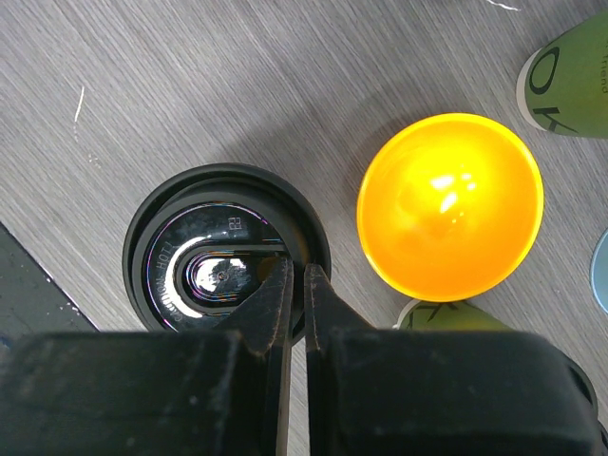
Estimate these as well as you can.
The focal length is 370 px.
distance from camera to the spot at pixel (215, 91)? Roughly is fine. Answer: Roughly 10in.
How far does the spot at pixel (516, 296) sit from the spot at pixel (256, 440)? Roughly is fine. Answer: Roughly 12in.
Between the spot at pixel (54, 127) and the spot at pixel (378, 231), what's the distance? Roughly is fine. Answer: Roughly 9in.
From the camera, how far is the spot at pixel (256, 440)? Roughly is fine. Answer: Roughly 2in.
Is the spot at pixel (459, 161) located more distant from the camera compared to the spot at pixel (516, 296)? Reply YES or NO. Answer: NO.
